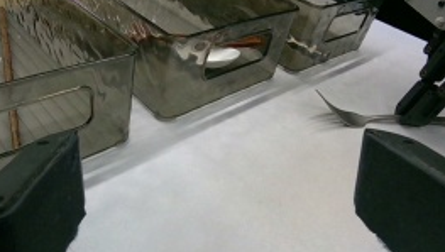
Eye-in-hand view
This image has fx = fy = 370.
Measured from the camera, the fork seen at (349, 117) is fourteen inches away.
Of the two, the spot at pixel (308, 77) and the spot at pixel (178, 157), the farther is the spot at pixel (308, 77).
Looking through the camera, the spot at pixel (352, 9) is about sixteen inches away.
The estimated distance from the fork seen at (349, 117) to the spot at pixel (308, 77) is three inches.
